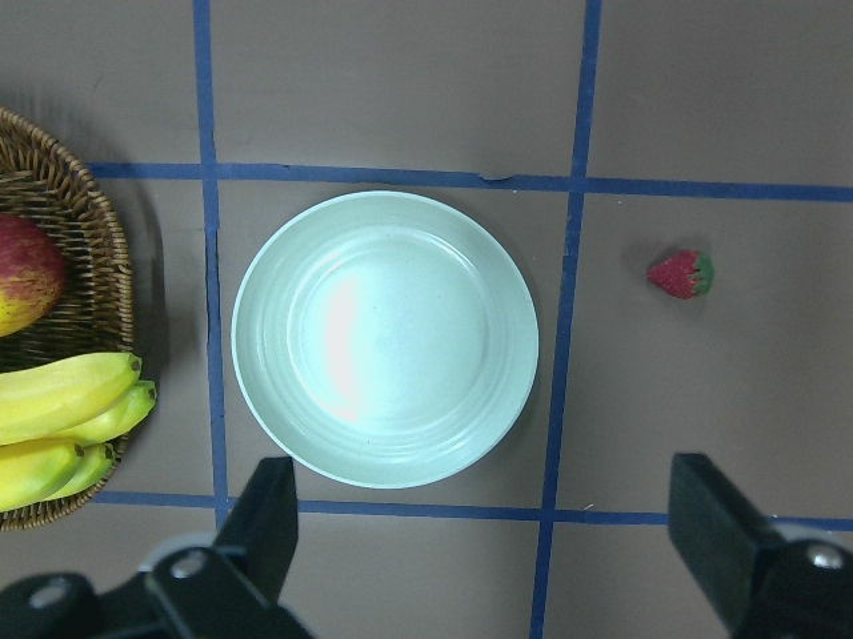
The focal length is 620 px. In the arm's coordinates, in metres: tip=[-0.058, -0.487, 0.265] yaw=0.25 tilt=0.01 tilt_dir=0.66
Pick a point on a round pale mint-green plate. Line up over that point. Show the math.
Round pale mint-green plate: pixel (387, 333)
Where the gripper would land: (458, 298)
Error right in the picture ≈ -0.048 m
Error up in the picture ≈ -0.024 m
Picture right, in the arm's axes = (cos(yaw), sin(yaw)) = (cos(0.25), sin(0.25)) = (0.969, 0.247)
Picture up, in the arm's axes = (-sin(yaw), cos(yaw)) = (-0.247, 0.969)
Move = error right · picture right + error up · picture up = -0.048 · (0.969, 0.247) + (-0.024) · (-0.247, 0.969) = (-0.041, -0.035) m
New position = tip + move = (-0.058, -0.487) + (-0.041, -0.035) = (-0.099, -0.522) m
Length of the move = √((-0.041)² + (-0.035)²) = 0.054 m
Lined up before the move (within 0.02 m)? 0.054 ≥ 0.02, so no
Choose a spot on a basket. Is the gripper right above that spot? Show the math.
Basket: pixel (48, 187)
Where the gripper would land: (458, 298)
Error right in the picture ≈ -0.260 m
Error up in the picture ≈ 0.076 m
Picture right, in the arm's axes = (cos(yaw), sin(yaw)) = (cos(0.25), sin(0.25)) = (0.969, 0.247)
Picture up, in the arm's axes = (-sin(yaw), cos(yaw)) = (-0.247, 0.969)
Move = error right · picture right + error up · picture up = -0.260 · (0.969, 0.247) + 0.076 · (-0.247, 0.969) = (-0.271, 0.009) m
New position = tip + move = (-0.058, -0.487) + (-0.271, 0.009) = (-0.329, -0.478) m
Length of the move = √((-0.271)² + 0.009²) = 0.271 m
Lined up (within 0.02 m)? 0.271 ≥ 0.02, so no
